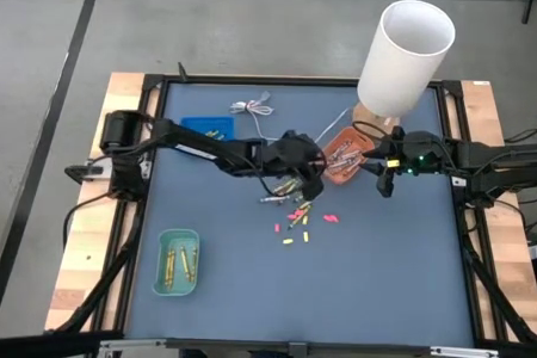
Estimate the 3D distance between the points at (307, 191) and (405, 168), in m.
0.235
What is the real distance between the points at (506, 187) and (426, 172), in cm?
19.2
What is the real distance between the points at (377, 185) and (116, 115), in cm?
56.9
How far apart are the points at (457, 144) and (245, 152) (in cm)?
46.3
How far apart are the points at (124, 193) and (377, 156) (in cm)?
63.8
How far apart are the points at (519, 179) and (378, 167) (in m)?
0.309
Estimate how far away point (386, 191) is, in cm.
87.6
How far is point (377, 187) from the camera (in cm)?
87.5
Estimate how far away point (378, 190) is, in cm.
88.3
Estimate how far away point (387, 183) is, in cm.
87.2
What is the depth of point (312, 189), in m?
0.879
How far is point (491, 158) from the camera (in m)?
0.784
